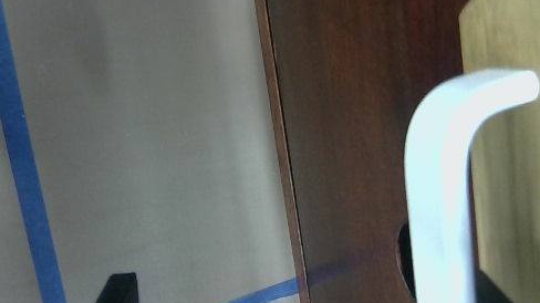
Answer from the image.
If the goal is to widen the gap to the brass-coloured metal plate at pixel <515, 24>, should the gripper travel up or down in the image?
Answer:
down
Would moving the brass-coloured metal plate at pixel <515, 24> left or right bring it to the horizontal centre of the image?
Answer:
left
Would a leftward move of the gripper carry it away from the smooth white plastic-looking handle at pixel <445, 121>? Reply YES or NO.
Answer:
YES
